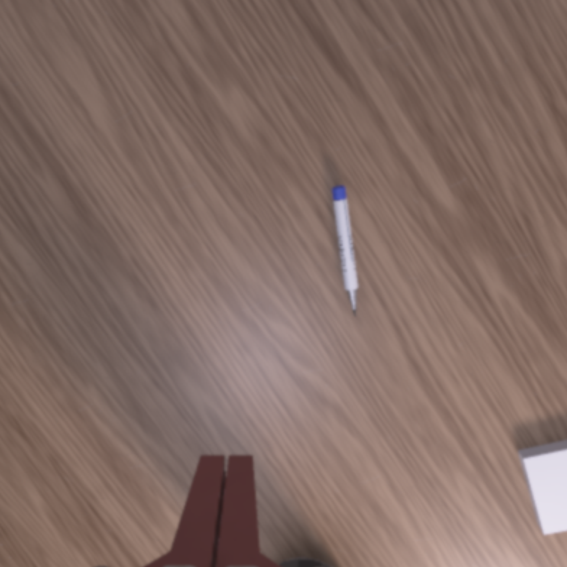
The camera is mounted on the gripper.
(1) depth of the pen at (346, 243)
Solution: Looks like 0.321 metres.
(2) The point at (41, 480) farther than the point at (193, 87) by?
Solution: Roughly 0.086 metres farther from the camera.
(3) If you stretched a string from the point at (305, 26) straight to the point at (41, 480), how long would it be?
Solution: About 0.381 metres, straight-line.
(4) What distance separates the point at (94, 327) from the pen at (346, 243)?
Solution: That's roughly 0.186 metres.
(5) Range to the point at (305, 26)?
Solution: About 0.294 metres.
(6) In this picture, how far from the camera is the point at (123, 195)?
Solution: 0.328 metres, roughly.
